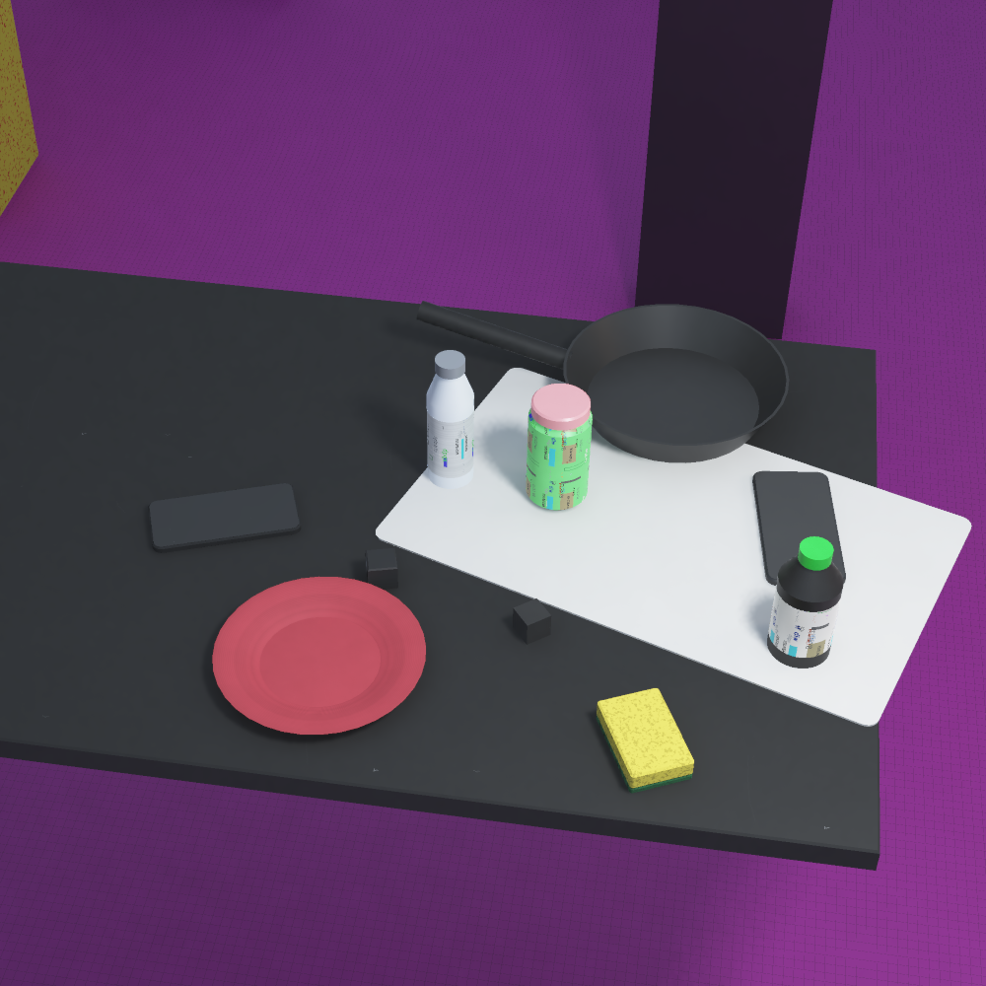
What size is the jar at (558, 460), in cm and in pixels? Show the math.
Actual size: about 12.9 cm
Edge pixels: (557, 509), (561, 384)
Size in the image = sqrt((561 - 557)^2 + (509 - 384)^2) = 125 px
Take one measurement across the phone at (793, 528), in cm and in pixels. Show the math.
Actual size: about 7.9 cm
Edge pixels: (759, 533), (835, 522)
Size in the image = sqrt((835 - 759)^2 + (533 - 522)^2) = 77 px
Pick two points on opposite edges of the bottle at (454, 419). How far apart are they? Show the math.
Actual size: about 4.6 cm
Edge pixels: (427, 419), (473, 419)
Size in the image = 473 - 427 = 46 px
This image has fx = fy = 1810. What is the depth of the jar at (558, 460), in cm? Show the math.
Depth = focal length * actual size / size in the image = 1810 * 12.9 / 125 = 186.8 cm
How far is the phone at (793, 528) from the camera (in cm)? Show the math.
Depth = focal length * actual size / size in the image = 1810 * 7.9 / 77 = 185.7 cm
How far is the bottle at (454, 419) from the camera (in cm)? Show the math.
Depth = focal length * actual size / size in the image = 1810 * 4.6 / 46 = 181.0 cm
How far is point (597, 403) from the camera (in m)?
1.95
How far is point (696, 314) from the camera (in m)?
2.01
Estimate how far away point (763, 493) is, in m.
1.84
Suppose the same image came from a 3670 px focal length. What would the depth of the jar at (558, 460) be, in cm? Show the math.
Depth = focal length * actual size / size in the image = 3670 * 12.9 / 125 = 378.7 cm
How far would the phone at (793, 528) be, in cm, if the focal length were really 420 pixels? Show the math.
Depth = focal length * actual size / size in the image = 420 * 7.9 / 77 = 43.1 cm
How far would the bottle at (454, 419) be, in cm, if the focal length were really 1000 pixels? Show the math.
Depth = focal length * actual size / size in the image = 1000 * 4.6 / 46 = 100.0 cm
